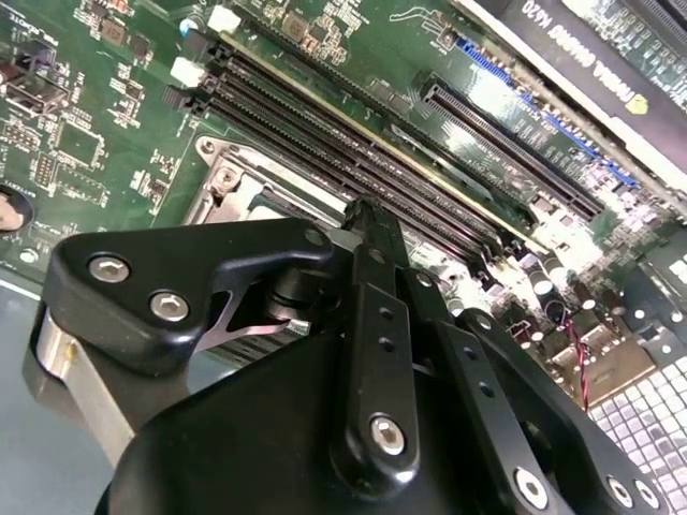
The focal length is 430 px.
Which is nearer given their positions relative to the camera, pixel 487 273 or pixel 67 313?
pixel 67 313

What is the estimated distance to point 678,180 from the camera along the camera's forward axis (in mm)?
98

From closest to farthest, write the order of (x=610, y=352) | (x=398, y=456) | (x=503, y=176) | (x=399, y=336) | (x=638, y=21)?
(x=398, y=456) < (x=399, y=336) < (x=638, y=21) < (x=503, y=176) < (x=610, y=352)

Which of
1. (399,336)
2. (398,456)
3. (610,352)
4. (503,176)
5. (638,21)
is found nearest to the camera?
(398,456)

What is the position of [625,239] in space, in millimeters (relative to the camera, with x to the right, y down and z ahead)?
(130, -7, 193)

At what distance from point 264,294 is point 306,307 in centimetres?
1.2

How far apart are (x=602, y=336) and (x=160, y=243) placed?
0.684 feet

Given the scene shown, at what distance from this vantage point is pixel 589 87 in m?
0.09

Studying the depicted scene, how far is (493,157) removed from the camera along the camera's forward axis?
0.565 ft

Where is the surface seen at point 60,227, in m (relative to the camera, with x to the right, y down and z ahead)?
(-0.133, -0.012, 0.200)

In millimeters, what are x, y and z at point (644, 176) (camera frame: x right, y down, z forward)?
(71, -18, 99)

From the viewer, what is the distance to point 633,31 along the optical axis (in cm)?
14.3

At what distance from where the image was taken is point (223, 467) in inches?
2.24

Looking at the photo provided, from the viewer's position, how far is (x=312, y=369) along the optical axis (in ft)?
0.26

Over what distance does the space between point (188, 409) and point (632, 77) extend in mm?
105

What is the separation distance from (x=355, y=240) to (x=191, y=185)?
0.09m

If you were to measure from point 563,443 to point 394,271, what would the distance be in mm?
55

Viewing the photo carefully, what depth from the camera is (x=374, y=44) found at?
5.86 inches

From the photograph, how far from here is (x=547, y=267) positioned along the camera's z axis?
198 mm

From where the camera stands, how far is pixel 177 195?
187mm

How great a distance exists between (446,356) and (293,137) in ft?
0.37

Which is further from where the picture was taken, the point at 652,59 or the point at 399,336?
the point at 652,59

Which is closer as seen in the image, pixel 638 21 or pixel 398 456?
pixel 398 456
